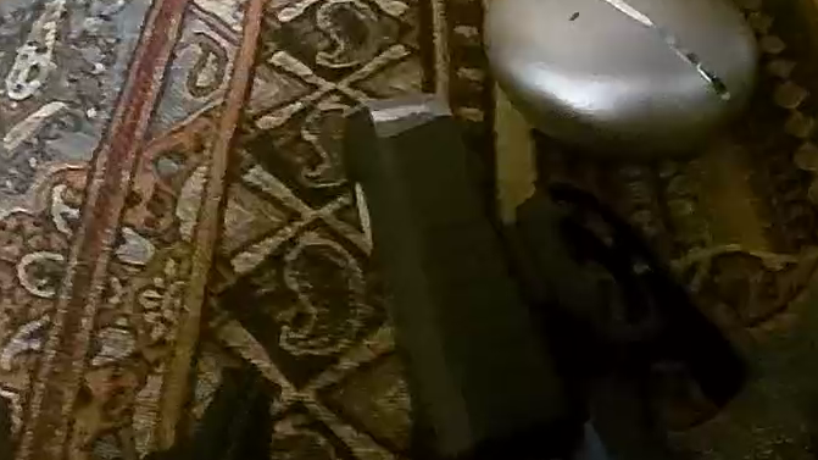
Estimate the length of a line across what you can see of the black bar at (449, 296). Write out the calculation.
True span ≈ 2.0 cm
Endpoints: (387, 314), (517, 277)
Span in the image = √((517 − 387)² + (314 − 277)²) = 135 px
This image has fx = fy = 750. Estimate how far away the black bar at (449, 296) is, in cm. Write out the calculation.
Distance from the camera = focal length × true span ÷ span in the image = 750 × 2.0 ÷ 135 = 11.1 cm
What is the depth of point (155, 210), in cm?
16.7
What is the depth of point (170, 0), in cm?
21.8
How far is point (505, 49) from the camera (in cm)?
14.9
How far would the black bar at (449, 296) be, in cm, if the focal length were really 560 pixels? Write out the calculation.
Distance from the camera = focal length × true span ÷ span in the image = 560 × 2.0 ÷ 135 = 8.3 cm
